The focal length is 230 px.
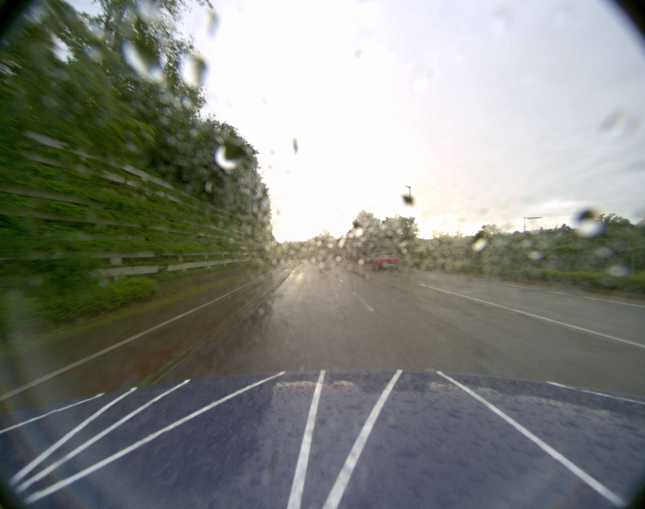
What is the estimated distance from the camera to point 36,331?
4.39m

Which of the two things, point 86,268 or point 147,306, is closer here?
point 86,268

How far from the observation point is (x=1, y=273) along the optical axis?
5061 millimetres

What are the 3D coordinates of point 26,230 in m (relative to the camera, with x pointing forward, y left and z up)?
(5.25, 6.90, 0.61)

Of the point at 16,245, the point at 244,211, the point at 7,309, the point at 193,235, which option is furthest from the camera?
the point at 244,211

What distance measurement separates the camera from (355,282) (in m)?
12.0

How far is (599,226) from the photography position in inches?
1767

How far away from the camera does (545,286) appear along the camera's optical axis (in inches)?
353

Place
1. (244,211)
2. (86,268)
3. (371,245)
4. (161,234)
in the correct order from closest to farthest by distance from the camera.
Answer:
(86,268) < (161,234) < (244,211) < (371,245)

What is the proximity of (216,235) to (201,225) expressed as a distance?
145 centimetres

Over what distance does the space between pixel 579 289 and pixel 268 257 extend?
27.5m

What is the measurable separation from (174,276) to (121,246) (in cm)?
247

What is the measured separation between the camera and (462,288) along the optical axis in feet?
31.3

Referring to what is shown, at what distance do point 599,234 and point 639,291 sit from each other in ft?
195

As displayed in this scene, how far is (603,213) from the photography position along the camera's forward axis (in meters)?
45.8

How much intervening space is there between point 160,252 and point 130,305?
2.35m

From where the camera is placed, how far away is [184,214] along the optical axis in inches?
464

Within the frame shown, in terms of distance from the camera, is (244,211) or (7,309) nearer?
(7,309)

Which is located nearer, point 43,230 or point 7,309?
point 7,309

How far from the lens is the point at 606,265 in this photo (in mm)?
39404

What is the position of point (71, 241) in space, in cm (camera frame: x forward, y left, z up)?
(624, 695, 42)

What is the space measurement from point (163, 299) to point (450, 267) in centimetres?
1627

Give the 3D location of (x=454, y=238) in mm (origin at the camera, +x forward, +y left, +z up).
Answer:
(75066, -43204, 6265)
